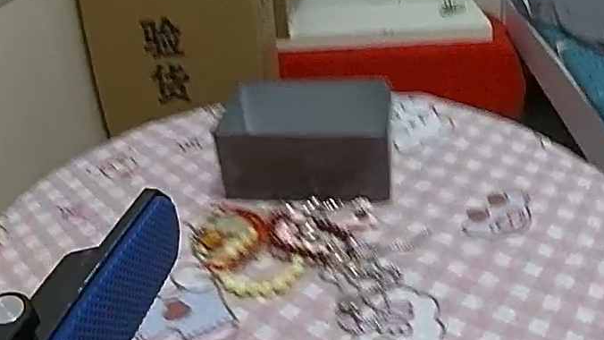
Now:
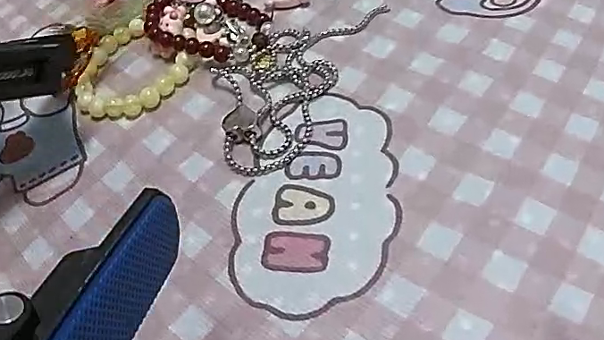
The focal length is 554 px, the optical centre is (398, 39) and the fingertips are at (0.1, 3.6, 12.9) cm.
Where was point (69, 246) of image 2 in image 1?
out of view
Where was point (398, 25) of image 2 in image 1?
[437, 243]
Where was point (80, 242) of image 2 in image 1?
out of view
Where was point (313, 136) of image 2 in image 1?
[391, 311]
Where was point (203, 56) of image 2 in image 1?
[311, 259]
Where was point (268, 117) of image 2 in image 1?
[361, 300]
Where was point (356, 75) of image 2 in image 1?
[414, 275]
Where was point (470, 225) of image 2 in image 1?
out of view
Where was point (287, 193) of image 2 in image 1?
out of view
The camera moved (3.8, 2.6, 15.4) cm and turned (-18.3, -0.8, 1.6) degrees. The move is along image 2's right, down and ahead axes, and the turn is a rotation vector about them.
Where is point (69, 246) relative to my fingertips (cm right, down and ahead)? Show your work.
In image 1: out of view, so can't triangulate
Depth ~ 17.4 cm
Right of the camera ~ -12.6 cm
Down from the camera ~ 7.9 cm
Offset = (right, down, depth) - fingertips = (-12.6, 7.9, 17.4) - (0.1, 3.6, 12.9) = (-12.7, 4.3, 4.5) cm
Between the fingers? no
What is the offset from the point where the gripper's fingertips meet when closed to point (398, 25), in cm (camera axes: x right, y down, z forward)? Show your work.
In image 1: (437, 243)
Lens distortion: too large to triangulate
Depth ~ 26.6 cm
Right of the camera = (x - centre x) * depth / focal length = (398 - 398) * 26.6 / 554 = 0.0 cm
Down from the camera = (y - centre y) * depth / focal length = (25 - 39) * 26.6 / 554 = -0.7 cm
Offset = (right, down, depth) - fingertips = (0.0, -0.7, 26.6) - (0.1, 3.6, 12.9) = (-0.1, -4.3, 13.7) cm
Between the fingers? no
